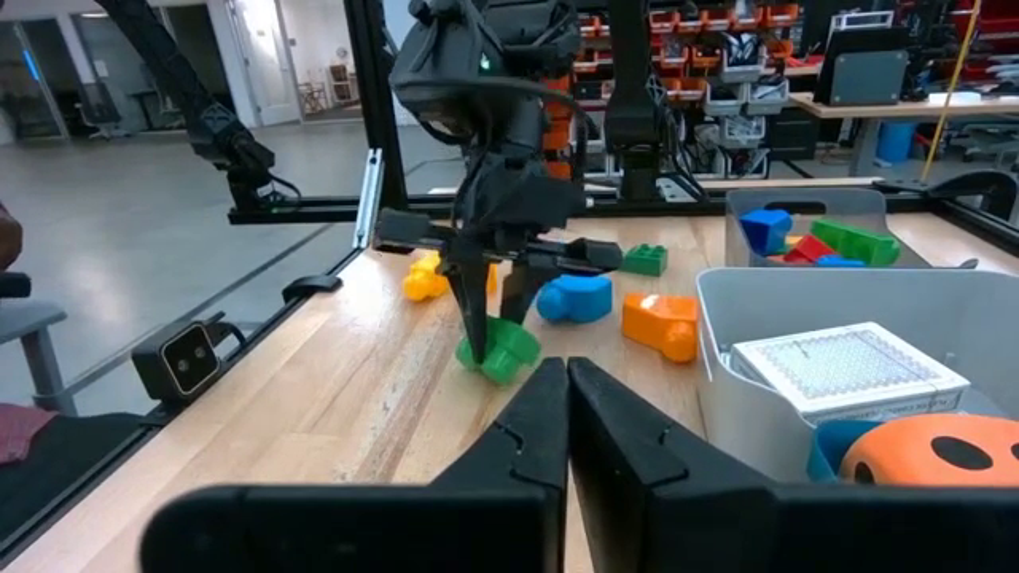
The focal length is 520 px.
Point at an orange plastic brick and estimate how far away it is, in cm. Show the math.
Location: (659, 317)
Endpoints: (658, 349), (662, 295)
Size in pixels = √((662 − 658)² + (349 − 295)²) = 54 px
Real size ≈ 4.4 cm
Distance = focal length × real size / size in pixels = 520 × 4.4 / 54 = 42.4 cm
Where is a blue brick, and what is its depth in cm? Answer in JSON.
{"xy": [766, 223], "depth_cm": 43.9}
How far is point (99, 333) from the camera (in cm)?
228.2
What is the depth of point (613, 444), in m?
0.069
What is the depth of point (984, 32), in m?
3.126
